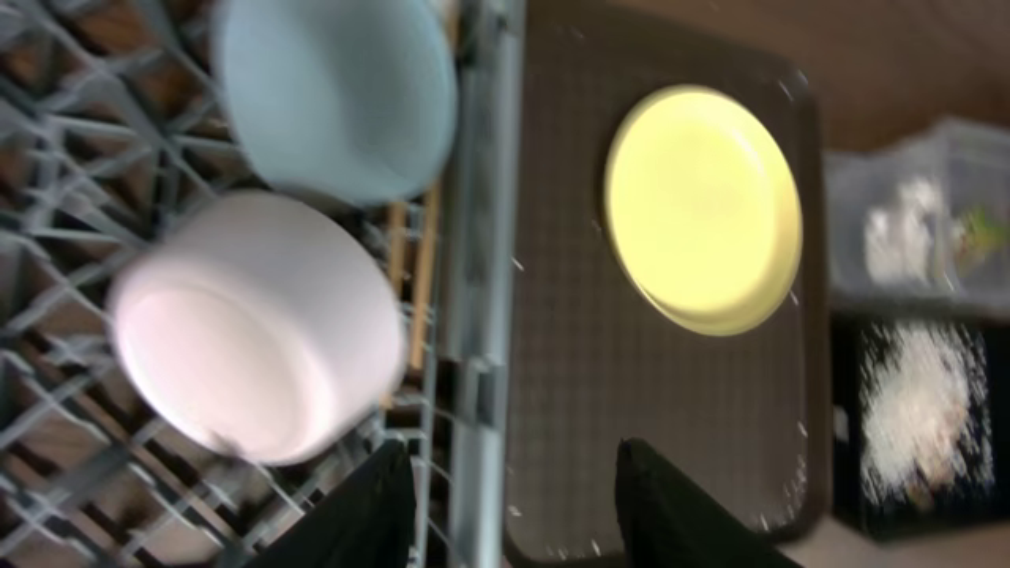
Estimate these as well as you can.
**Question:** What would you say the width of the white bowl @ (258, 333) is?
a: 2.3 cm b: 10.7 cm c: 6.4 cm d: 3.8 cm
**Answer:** b

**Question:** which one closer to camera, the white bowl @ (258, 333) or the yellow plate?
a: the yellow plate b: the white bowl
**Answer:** b

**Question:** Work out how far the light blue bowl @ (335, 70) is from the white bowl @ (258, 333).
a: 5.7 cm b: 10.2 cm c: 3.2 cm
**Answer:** b

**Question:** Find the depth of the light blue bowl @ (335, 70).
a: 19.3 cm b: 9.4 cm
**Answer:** a

